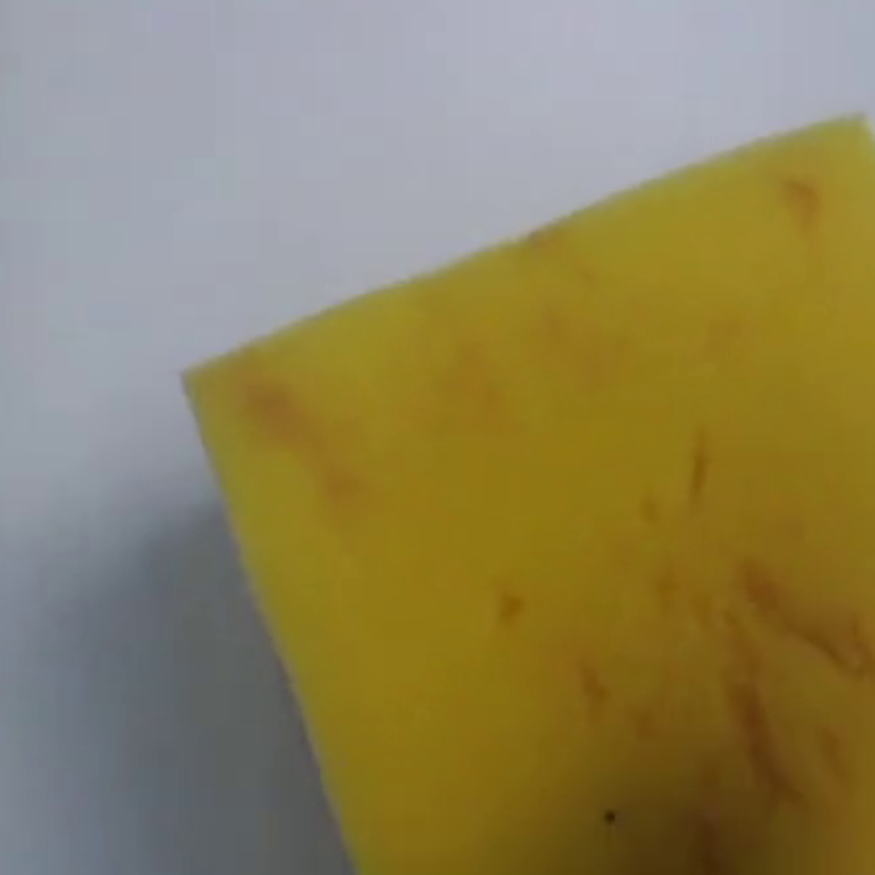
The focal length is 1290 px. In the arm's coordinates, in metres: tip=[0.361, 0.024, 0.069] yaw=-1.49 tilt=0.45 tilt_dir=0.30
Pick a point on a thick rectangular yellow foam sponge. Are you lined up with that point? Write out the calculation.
Thick rectangular yellow foam sponge: at (679, 676)
Where the gripper would land: (505, 748)
Error right in the picture ~ 0.021 m
Error up in the picture ~ 0.008 m
Picture right, in the arm's axes = (cos(yaw), sin(yaw)) = (cos(-1.49), sin(-1.49)) = (0.081, -0.997)
Picture up, in the arm's axes = (-sin(yaw), cos(yaw)) = (0.997, 0.081)
Move = error right * picture right + error up * picture up = 0.021 * (0.081, -0.997) + 0.008 * (0.997, 0.081) = (0.010, -0.020) m
Target = tip + move = (0.361, 0.024) + (0.010, -0.020) = (0.371, 0.004) m
Length of the move = sqrt(0.010**2 + (-0.020)**2) = 0.022 m
Lined up (within 0.02 m)? 0.022 >= 0.02, so no
